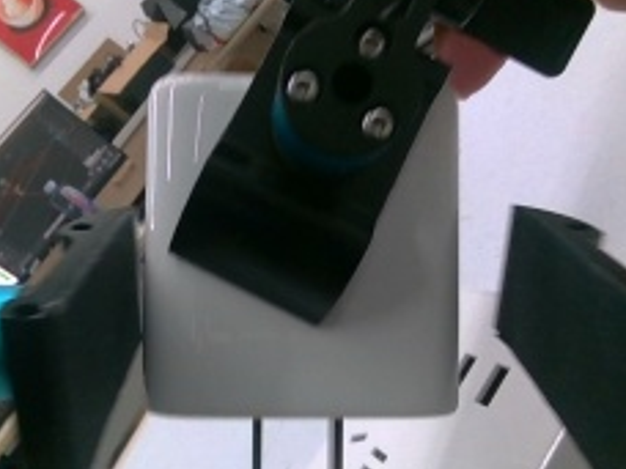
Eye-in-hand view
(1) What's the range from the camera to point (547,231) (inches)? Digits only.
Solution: 3.8
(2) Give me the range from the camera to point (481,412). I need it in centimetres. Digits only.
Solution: 16.7
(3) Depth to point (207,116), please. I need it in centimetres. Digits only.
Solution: 11.3
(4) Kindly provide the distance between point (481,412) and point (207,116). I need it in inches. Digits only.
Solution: 4.4
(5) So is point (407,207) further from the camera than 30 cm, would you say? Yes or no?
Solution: no
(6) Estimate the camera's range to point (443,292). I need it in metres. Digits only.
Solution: 0.112
